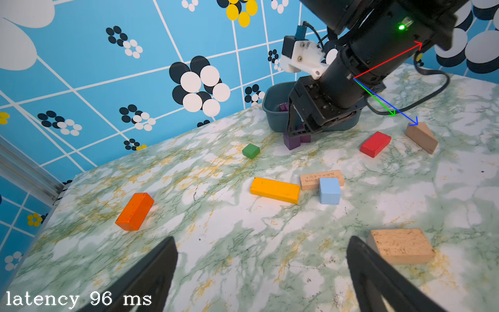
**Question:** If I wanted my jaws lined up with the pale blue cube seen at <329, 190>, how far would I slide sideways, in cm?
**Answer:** Estimate: 11.7 cm to the right.

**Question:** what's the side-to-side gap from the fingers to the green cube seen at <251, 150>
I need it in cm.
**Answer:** About 1.5 cm to the left.

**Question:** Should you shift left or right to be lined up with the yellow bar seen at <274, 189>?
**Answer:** Right!

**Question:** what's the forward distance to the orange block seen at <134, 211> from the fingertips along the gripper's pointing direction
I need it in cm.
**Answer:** 17.6 cm or so.

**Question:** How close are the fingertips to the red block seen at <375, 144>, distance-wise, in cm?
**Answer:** About 35.6 cm straight-line.

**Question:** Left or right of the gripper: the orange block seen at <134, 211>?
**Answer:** Left for the orange block seen at <134, 211>.

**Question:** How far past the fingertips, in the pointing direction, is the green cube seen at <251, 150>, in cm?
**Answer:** The green cube seen at <251, 150> is 30.0 cm ahead.

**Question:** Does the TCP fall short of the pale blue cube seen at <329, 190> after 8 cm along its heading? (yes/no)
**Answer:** Yes.

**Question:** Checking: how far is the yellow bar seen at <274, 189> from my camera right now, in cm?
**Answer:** About 32.1 cm from the camera.

